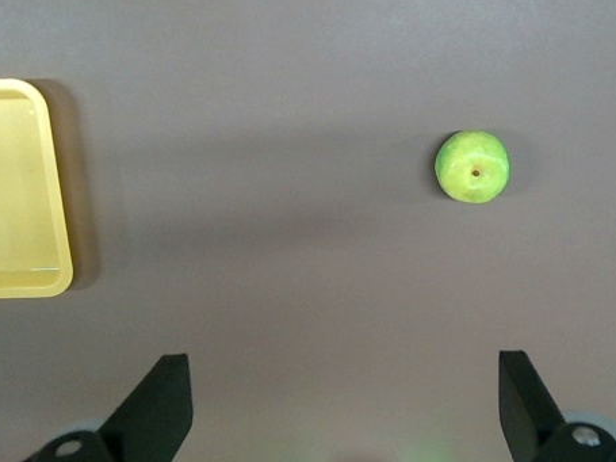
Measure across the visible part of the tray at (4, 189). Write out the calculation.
Actual span: about 26.8 cm
Edge pixels: (9, 79), (9, 298)
Apparent span = 298 - 79 = 219 px
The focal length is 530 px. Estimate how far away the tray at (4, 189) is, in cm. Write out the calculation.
Distance from the camera = focal length * actual span / apparent span = 530 * 26.8 / 219 = 64.9 cm
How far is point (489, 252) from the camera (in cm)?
65.4
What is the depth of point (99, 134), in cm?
62.2
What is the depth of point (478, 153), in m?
0.564
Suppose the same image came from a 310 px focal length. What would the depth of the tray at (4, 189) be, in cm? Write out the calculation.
Distance from the camera = focal length * actual span / apparent span = 310 * 26.8 / 219 = 37.9 cm
